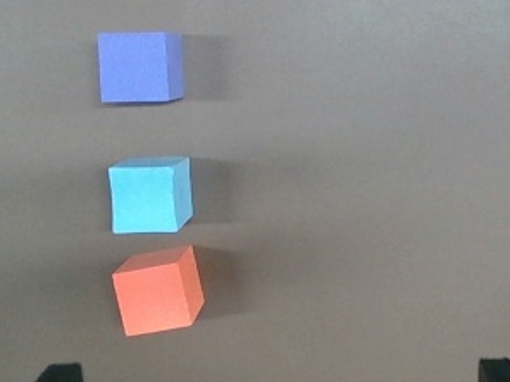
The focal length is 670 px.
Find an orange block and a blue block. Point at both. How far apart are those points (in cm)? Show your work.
Orange block: pixel (159, 291), depth ≈ 59.9 cm
Blue block: pixel (152, 188), depth ≈ 58.7 cm
Offset across the image ≈ 9.4 cm
Depth offset = 59.9 − 58.7 = 1.2 cm
Total distance = √(offset across the image² + depth offset²) = √(9.4² + 1.2²) = 9.5 cm
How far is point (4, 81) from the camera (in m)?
0.644
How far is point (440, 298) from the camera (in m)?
0.664
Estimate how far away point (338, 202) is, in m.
0.654
